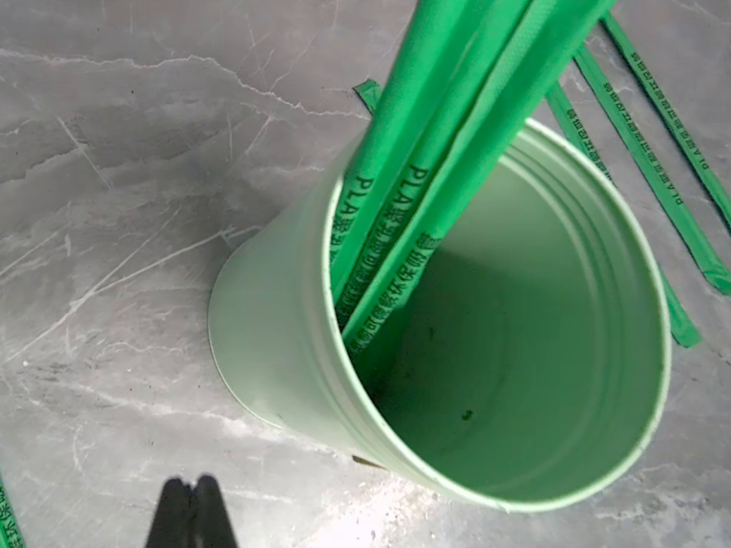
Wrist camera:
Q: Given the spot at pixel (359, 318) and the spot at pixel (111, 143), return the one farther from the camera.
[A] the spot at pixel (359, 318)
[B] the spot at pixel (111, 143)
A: [B] the spot at pixel (111, 143)
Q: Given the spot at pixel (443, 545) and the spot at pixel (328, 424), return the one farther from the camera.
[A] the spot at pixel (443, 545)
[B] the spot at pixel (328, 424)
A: [A] the spot at pixel (443, 545)
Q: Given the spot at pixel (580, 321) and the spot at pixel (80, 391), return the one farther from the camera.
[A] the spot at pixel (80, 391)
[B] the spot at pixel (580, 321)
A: [A] the spot at pixel (80, 391)
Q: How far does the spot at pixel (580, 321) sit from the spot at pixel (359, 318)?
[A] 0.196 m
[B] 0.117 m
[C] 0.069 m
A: [C] 0.069 m
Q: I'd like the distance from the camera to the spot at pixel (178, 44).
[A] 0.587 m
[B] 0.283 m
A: [B] 0.283 m
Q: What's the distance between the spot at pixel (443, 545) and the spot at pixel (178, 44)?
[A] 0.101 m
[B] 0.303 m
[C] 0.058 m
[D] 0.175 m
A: [B] 0.303 m
